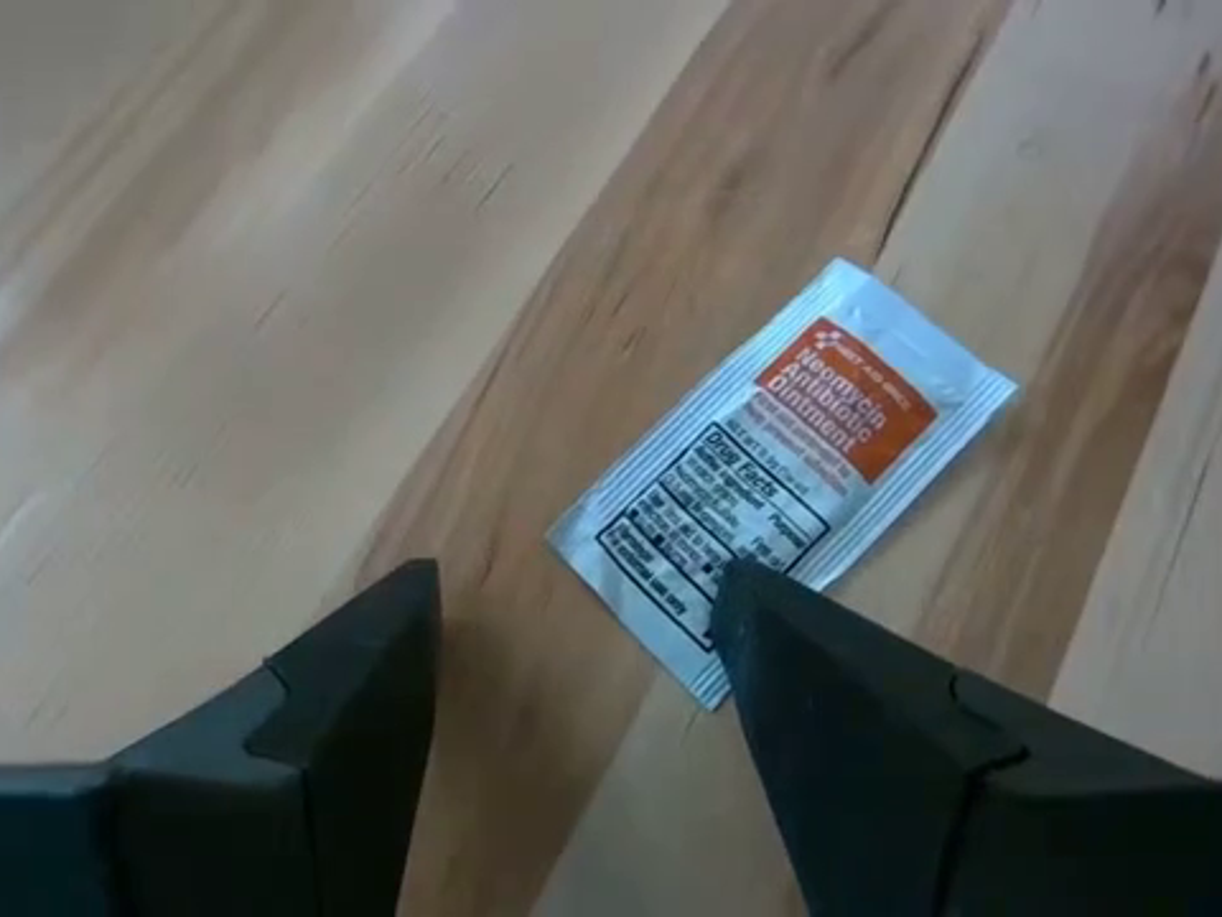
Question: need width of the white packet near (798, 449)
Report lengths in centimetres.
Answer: 3.0

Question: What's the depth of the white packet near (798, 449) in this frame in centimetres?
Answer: 11.1

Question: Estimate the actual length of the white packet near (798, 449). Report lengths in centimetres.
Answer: 6.0

